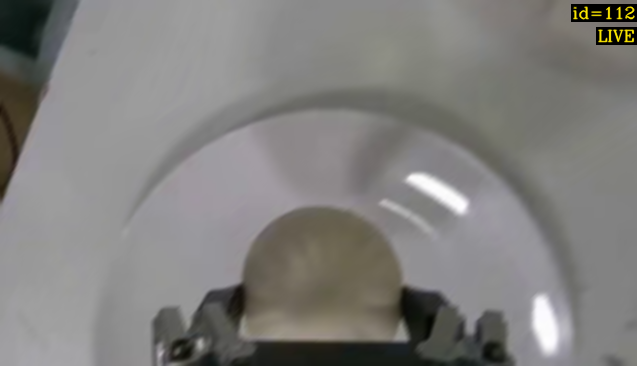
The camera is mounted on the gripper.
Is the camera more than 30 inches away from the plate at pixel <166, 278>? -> No.
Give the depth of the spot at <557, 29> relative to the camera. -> 13.0 inches.
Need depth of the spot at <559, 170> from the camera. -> 13.2 inches.
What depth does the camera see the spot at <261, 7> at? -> 12.8 inches.
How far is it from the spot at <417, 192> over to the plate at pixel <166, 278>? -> 7.1 inches.
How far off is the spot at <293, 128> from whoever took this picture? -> 12.0 inches.
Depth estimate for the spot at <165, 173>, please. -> 12.9 inches.
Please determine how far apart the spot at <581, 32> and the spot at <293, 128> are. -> 8.3 inches.
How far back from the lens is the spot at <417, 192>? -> 12.6 inches.
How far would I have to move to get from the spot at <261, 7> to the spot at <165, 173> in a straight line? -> 5.3 inches.
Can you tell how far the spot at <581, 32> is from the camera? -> 13.0 inches.
